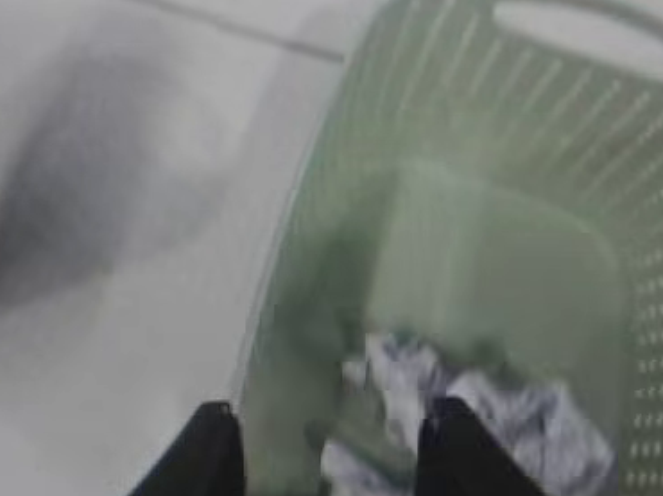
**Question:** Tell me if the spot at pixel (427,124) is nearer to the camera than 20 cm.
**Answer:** nope

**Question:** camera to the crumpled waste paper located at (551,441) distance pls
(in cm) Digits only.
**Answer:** 26.8

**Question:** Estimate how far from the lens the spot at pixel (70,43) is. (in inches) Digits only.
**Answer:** 13.4

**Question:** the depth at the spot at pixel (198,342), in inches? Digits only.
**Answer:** 12.0

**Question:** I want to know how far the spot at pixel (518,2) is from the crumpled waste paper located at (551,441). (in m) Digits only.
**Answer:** 0.211

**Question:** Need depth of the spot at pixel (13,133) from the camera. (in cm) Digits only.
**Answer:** 32.1

